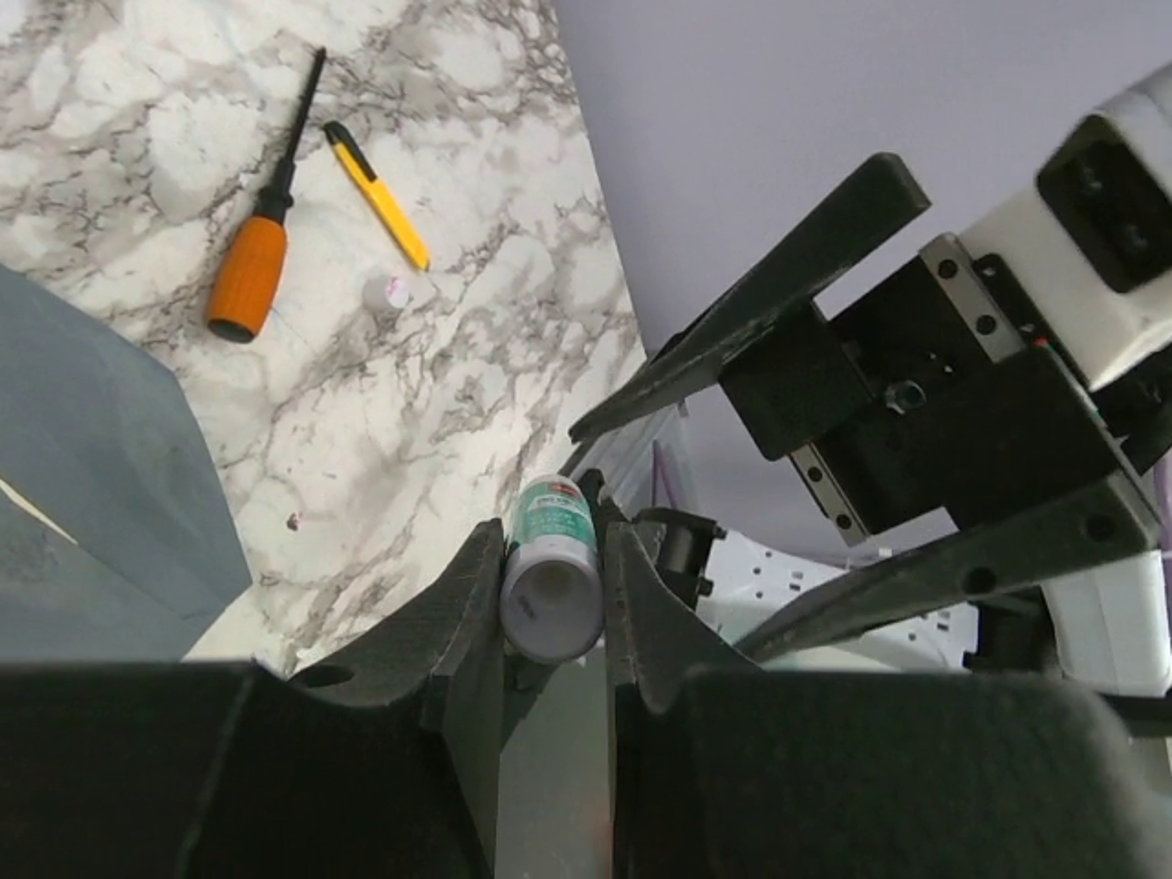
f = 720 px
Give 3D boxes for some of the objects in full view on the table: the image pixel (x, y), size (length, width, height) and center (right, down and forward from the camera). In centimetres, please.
1. orange screwdriver: [244, 290]; [16.3, 2.2, 2.7]; [-16.7, -12.8, 37.8] cm

